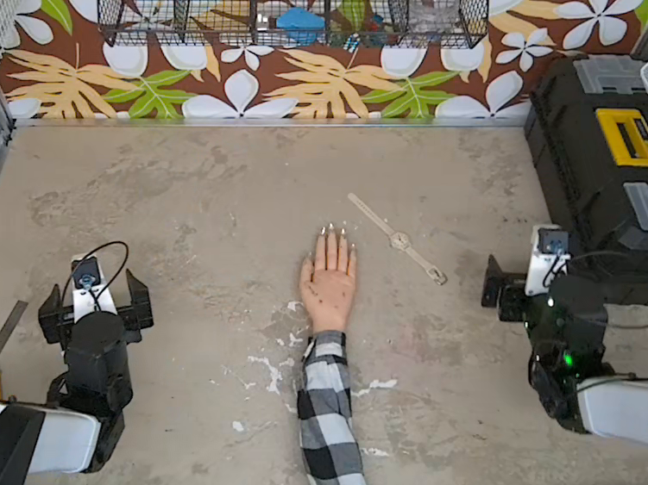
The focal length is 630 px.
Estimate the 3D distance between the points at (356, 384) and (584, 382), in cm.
33.0
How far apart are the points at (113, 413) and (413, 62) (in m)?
0.795
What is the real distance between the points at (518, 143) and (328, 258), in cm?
46.5
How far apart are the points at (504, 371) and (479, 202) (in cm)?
31.4
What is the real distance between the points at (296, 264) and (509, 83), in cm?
56.0
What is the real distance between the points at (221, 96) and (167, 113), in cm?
12.3
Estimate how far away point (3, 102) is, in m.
1.220
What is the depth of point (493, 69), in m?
1.186
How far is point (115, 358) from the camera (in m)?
0.706
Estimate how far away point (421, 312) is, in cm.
97.8
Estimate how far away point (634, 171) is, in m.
0.967
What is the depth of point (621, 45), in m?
1.130
